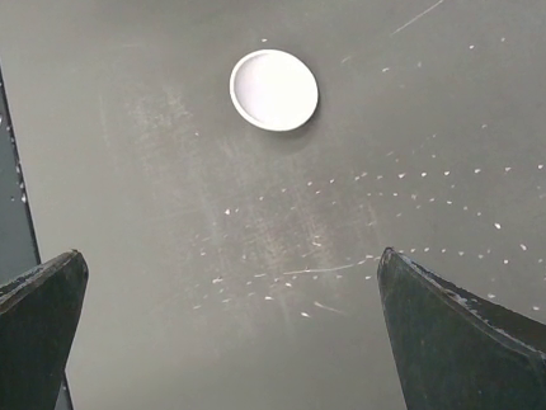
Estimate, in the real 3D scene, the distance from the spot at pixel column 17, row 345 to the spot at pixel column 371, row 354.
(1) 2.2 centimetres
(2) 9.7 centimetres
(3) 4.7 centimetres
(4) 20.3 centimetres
(4)
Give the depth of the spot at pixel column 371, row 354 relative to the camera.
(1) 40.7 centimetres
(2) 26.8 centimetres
(2)
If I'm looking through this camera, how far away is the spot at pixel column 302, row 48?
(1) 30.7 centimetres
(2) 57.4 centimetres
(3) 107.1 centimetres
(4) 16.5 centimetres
(1)
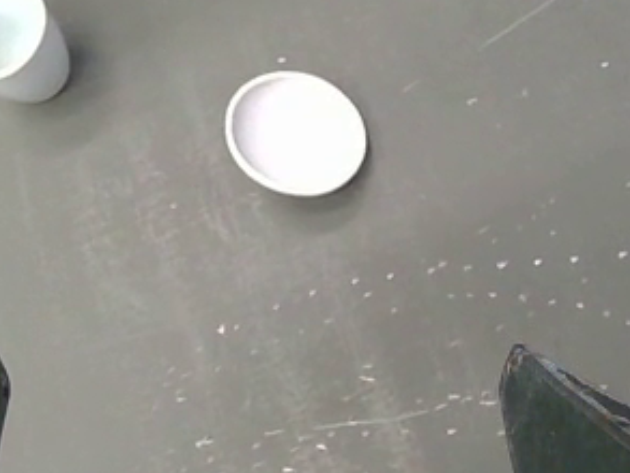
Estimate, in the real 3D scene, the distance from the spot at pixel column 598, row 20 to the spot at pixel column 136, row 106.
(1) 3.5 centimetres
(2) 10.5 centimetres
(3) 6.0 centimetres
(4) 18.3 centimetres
(4)
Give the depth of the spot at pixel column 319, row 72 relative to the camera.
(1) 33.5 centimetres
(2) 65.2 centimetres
(1)
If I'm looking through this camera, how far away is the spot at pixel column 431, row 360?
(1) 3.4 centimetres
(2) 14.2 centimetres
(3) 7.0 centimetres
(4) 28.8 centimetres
(4)
